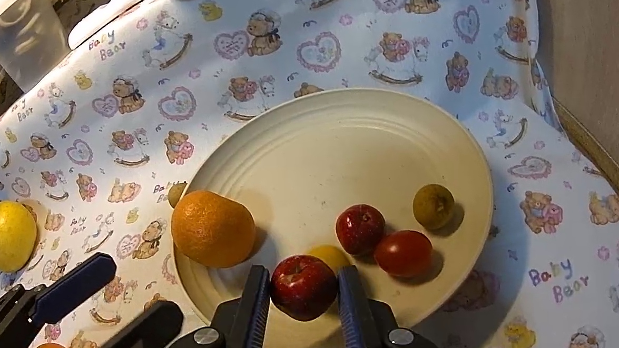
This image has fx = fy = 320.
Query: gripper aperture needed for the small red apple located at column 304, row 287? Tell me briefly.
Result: 0.025 m or so.
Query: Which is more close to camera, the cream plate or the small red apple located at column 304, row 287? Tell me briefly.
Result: The nearer one is the small red apple.
